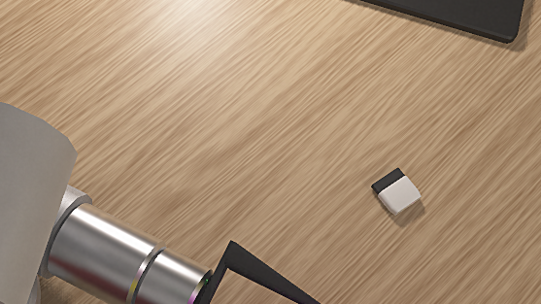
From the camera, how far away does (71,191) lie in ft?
2.316

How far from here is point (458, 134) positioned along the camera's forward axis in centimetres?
86.6

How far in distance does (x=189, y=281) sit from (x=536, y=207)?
344 mm

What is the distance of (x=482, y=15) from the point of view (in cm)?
90.9

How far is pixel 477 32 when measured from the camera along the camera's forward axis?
90.7 centimetres

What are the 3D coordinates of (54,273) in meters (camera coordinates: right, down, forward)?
(-0.164, 0.093, 0.697)

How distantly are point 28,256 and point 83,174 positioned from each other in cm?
30.3

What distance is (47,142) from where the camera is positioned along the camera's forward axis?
518mm

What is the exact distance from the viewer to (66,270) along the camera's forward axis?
687 mm

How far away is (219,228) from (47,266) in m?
0.161

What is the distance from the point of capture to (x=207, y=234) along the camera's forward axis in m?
0.795

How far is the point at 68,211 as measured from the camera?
69.4cm

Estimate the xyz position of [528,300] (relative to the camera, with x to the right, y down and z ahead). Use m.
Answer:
(0.219, 0.126, 0.808)

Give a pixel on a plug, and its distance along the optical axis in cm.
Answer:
[396,191], 82.4 cm
